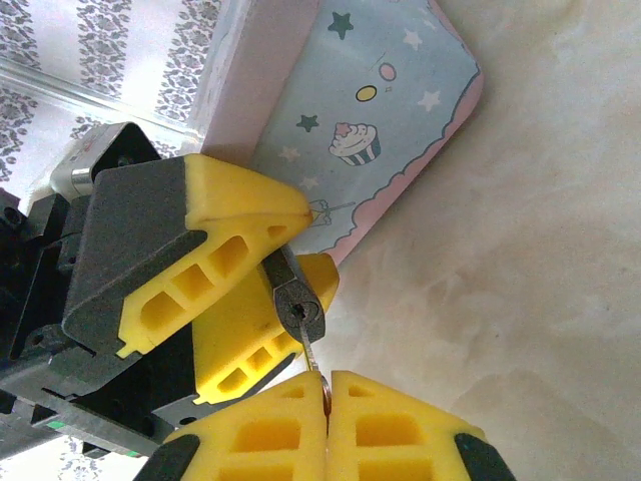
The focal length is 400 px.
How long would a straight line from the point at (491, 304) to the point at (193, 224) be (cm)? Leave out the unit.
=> 8.3
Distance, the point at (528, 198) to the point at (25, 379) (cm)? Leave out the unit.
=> 14.3
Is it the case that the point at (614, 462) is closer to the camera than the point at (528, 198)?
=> Yes
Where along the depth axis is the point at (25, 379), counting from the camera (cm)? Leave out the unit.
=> 10.2
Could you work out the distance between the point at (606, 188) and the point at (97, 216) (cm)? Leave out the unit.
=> 13.3
